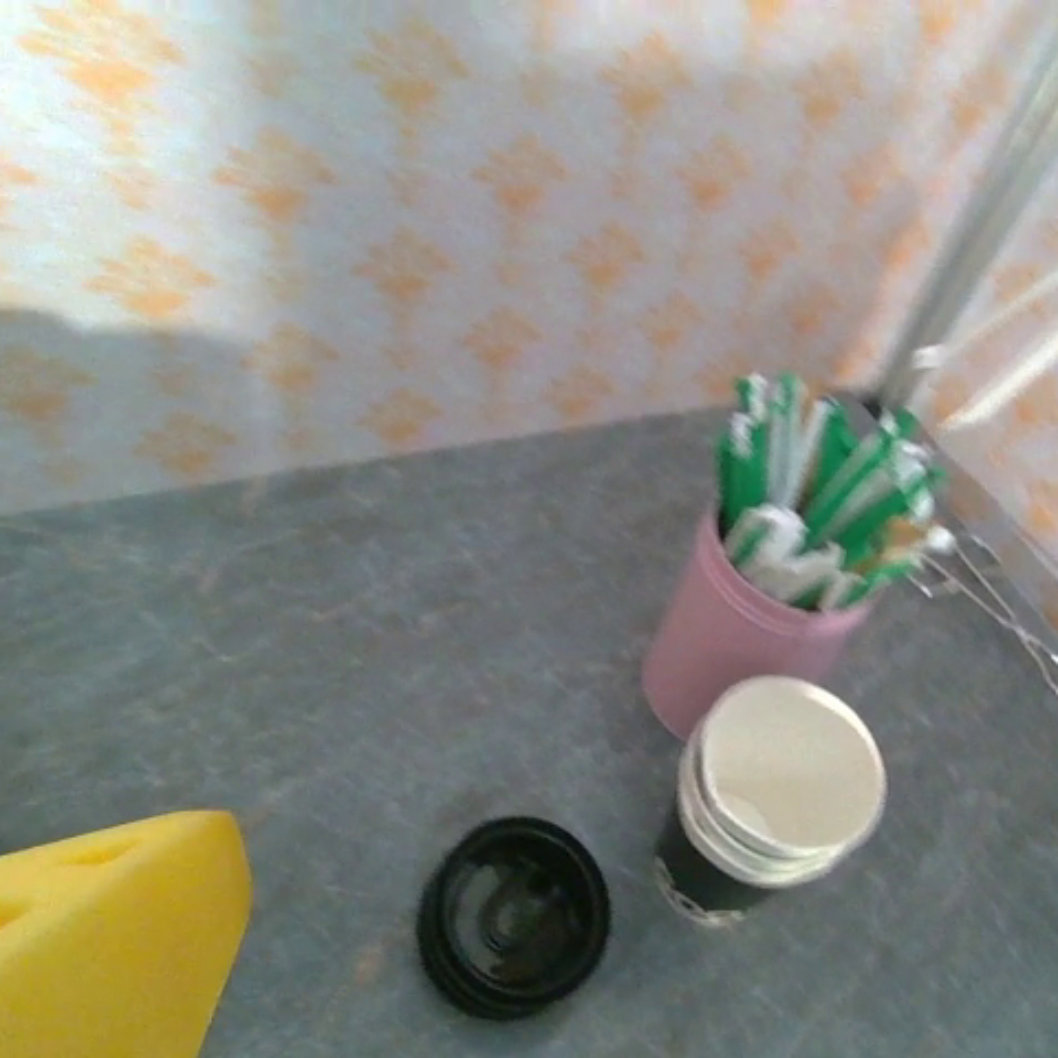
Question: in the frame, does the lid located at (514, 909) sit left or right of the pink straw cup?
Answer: left

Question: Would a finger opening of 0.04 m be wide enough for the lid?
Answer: no

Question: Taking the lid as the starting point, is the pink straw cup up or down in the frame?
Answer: up

